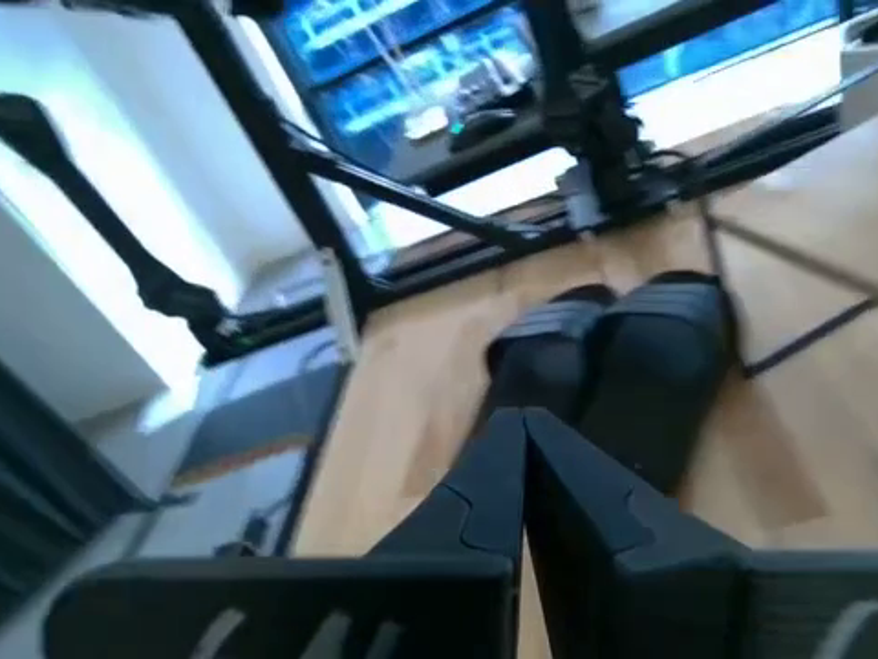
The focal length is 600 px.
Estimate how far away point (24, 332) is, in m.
2.458
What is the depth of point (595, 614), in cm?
6.4
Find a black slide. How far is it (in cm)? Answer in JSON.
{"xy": [664, 337], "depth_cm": 45.1}
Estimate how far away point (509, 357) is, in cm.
51.8
